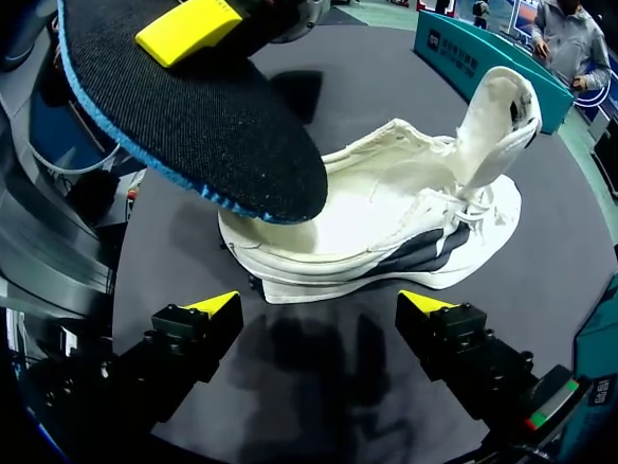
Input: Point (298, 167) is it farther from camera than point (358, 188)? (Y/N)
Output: N
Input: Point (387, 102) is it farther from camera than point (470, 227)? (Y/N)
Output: Y
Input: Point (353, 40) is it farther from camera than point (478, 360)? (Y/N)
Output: Y
